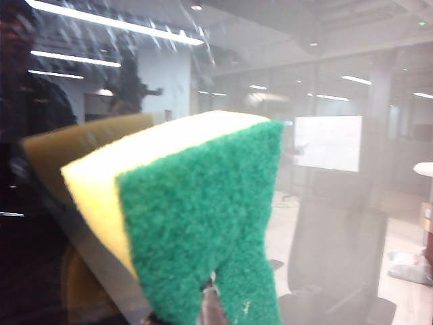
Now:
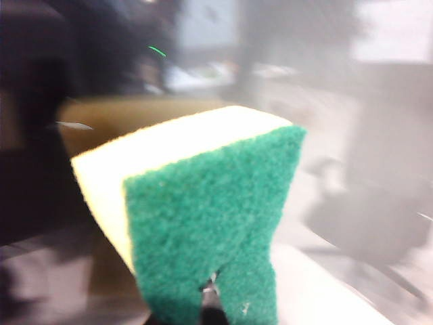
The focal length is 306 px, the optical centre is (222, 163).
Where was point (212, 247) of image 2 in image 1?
moved
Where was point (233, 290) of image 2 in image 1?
moved
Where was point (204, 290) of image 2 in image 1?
moved
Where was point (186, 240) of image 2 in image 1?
moved
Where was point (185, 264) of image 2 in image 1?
moved
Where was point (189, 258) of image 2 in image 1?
moved
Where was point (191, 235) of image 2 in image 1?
moved
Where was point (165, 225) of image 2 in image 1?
moved
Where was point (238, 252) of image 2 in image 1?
moved
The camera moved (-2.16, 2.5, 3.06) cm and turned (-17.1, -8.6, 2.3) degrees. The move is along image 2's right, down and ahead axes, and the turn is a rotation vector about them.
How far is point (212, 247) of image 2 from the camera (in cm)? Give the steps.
Same point in image 1: it moved, so can't triangulate
Depth by eye ≈ 8.2 cm
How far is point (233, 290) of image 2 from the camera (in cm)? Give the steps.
Same point in image 1: it moved, so can't triangulate
Depth by eye ≈ 9.1 cm
